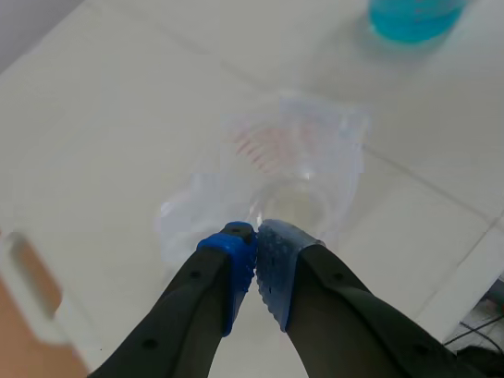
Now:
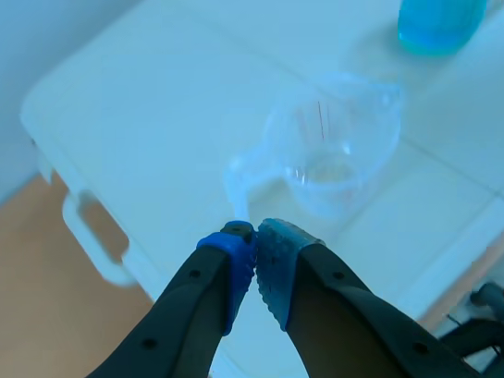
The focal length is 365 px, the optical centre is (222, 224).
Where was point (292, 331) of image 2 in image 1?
on the gripper
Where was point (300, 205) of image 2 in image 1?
hidden
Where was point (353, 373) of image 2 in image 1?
on the gripper
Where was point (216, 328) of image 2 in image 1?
on the gripper
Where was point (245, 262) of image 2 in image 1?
on the gripper
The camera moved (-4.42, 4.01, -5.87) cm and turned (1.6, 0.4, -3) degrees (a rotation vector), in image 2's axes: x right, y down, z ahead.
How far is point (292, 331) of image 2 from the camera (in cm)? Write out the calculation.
In image 1: it moves with the camera, so can't triangulate
Depth ≈ 10.8 cm
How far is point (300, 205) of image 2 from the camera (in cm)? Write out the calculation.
In image 1: hidden, so can't triangulate
Depth ≈ 34.0 cm
